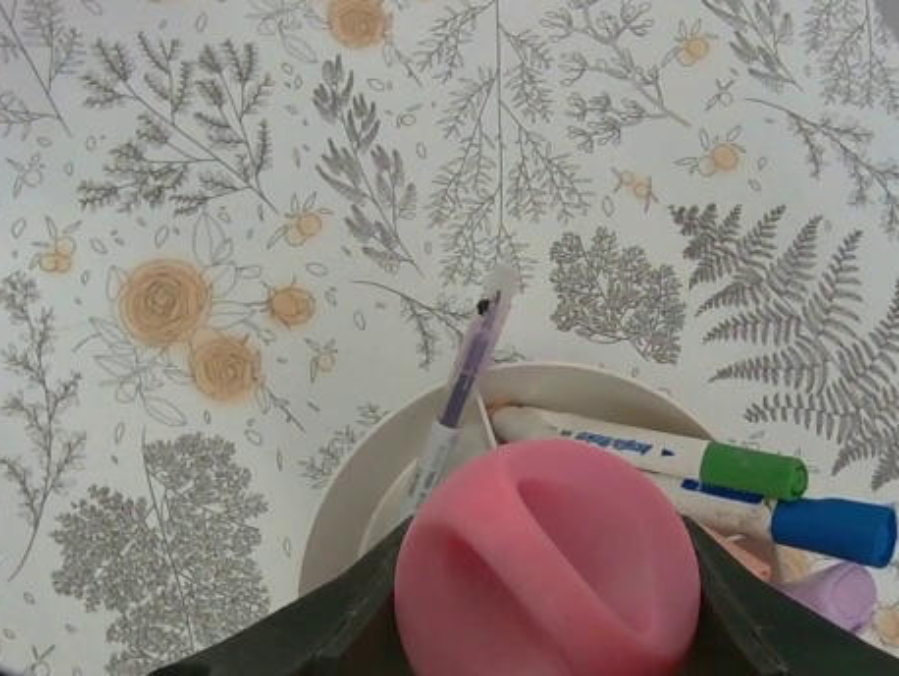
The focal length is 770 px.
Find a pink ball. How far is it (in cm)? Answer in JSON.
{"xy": [550, 586], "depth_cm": 10.5}
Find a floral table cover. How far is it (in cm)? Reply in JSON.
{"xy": [232, 183], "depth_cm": 34.6}
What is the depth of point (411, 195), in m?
0.349
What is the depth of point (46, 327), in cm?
33.2
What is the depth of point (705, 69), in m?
0.367
